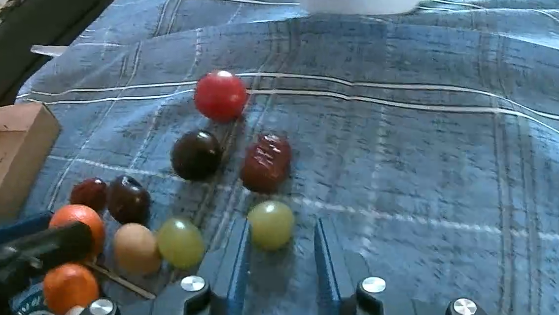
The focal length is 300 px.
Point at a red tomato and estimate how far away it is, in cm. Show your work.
Pixel: (220, 94)
Edge pixels: (211, 119), (229, 72)
Apparent size = √((229 − 211)² + (119 − 72)²) = 50 px
Real size ≈ 3.1 cm
Distance from the camera = focal length × real size / apparent size = 300 × 3.1 / 50 = 18.6 cm
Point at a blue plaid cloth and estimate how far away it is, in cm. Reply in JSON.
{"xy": [488, 141], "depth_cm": 13.8}
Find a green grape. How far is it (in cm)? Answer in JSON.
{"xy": [181, 244], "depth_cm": 13.1}
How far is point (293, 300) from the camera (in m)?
0.119
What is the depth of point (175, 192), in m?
0.170
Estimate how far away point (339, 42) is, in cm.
20.7
